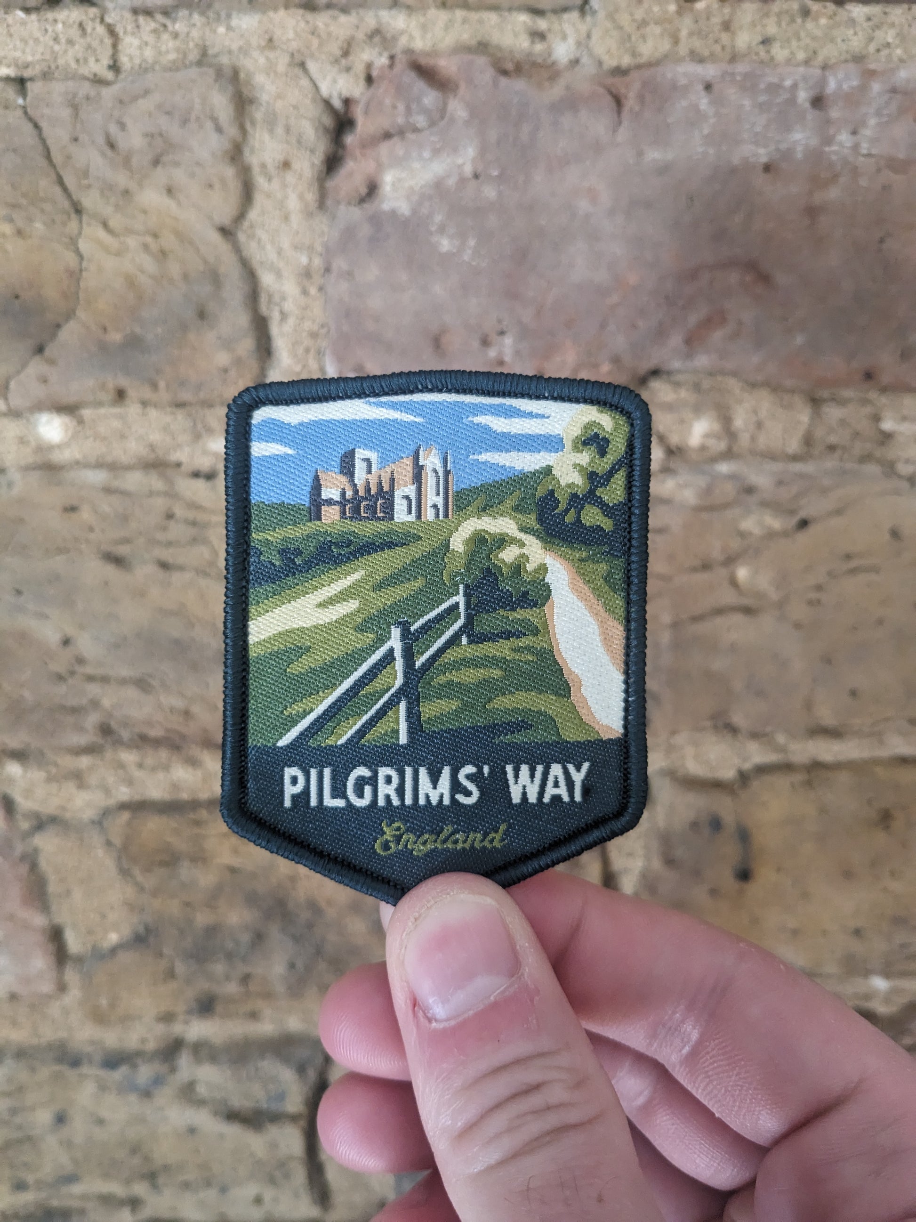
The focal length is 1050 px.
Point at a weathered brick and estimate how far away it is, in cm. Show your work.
Pixel: (148, 242)
Opposite edges: (146, 399), (153, 73)
Size in the image = √((153 − 146)² + (399 − 73)²) = 326 px
Actual size ≈ 6.1 cm
Distance from the camera = focal length × actual size / size in the image = 1050 × 6.1 / 326 = 19.6 cm
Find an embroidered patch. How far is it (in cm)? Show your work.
Pixel: (435, 622)
Opposite edges: (417, 882), (453, 373)
Size in the image = √((453 − 417)² + (882 − 373)²) = 510 px
Actual size ≈ 7.8 cm
Distance from the camera = focal length × actual size / size in the image = 1050 × 7.8 / 510 = 16.1 cm
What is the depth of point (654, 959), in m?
0.196
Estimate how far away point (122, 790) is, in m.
0.212
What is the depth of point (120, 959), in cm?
21.9
